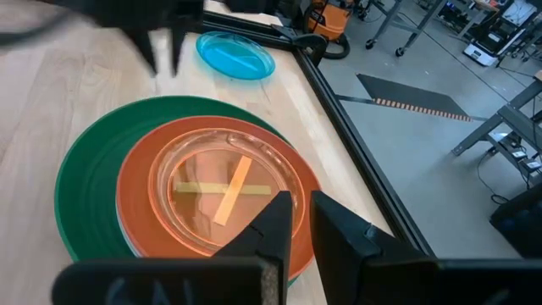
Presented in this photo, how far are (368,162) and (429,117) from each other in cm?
261.3

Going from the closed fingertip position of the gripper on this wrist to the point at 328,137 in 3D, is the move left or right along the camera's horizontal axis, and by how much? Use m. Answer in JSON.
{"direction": "right", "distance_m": 0.085}

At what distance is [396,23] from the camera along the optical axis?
10.546 ft

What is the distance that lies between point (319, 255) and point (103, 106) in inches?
14.17

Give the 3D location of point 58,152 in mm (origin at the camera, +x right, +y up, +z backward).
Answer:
(-226, 2, -288)

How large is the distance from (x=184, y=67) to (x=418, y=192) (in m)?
1.82

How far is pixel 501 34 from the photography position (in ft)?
14.87

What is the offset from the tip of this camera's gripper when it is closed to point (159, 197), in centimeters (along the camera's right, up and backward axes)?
(-11.0, -2.0, -13.3)

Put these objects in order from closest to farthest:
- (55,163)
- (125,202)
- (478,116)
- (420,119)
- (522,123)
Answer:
(125,202) → (55,163) → (522,123) → (420,119) → (478,116)

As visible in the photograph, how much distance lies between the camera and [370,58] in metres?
3.10

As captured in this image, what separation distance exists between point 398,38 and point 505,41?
2.18 metres

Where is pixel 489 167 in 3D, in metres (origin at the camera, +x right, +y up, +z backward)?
(1.914, -0.118, -2.396)

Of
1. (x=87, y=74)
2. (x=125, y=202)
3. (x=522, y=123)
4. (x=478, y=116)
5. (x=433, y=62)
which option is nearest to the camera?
(x=125, y=202)

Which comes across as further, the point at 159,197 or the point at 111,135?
the point at 111,135

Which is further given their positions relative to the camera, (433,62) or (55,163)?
(433,62)

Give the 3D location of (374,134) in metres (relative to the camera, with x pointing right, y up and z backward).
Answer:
(0.788, 0.151, -2.116)

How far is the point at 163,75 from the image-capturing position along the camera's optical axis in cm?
43.0

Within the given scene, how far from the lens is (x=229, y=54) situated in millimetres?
535

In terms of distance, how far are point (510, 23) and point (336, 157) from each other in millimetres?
5873

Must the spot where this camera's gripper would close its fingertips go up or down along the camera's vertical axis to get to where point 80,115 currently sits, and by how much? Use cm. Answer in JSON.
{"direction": "up", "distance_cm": 6.4}

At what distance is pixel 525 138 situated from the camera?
199.8 cm

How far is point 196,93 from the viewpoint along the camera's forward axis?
43.0 cm

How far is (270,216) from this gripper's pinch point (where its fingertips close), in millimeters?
31

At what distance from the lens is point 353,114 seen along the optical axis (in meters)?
2.18

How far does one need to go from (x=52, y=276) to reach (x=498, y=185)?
9.431ft

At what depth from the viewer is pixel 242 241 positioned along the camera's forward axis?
0.07 m
